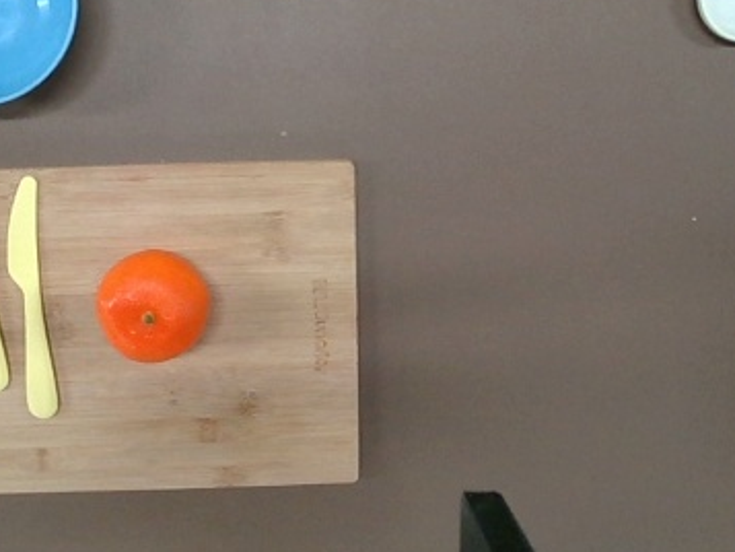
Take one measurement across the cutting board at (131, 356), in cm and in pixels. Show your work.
Actual span: about 23.5 cm
Edges: (127, 167), (134, 489)
Apparent span = sqrt((134 - 127)^2 + (489 - 167)^2) = 322 px
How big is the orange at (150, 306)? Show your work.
Actual span: about 7.3 cm
Edges: (103, 330), (203, 280)
Apparent span = sqrt((203 - 103)^2 + (330 - 280)^2) = 112 px
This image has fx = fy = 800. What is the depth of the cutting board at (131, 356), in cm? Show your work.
Distance from the camera = focal length * actual span / apparent span = 800 * 23.5 / 322 = 58.4 cm
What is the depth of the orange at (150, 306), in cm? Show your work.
Distance from the camera = focal length * actual span / apparent span = 800 * 7.3 / 112 = 52.1 cm
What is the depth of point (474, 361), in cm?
58.7
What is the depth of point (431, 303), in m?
0.582
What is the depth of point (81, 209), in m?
0.562
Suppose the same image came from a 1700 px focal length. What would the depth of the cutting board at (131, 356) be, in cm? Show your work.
Distance from the camera = focal length * actual span / apparent span = 1700 * 23.5 / 322 = 124.1 cm
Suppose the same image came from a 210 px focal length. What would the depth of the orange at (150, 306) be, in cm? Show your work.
Distance from the camera = focal length * actual span / apparent span = 210 * 7.3 / 112 = 13.7 cm
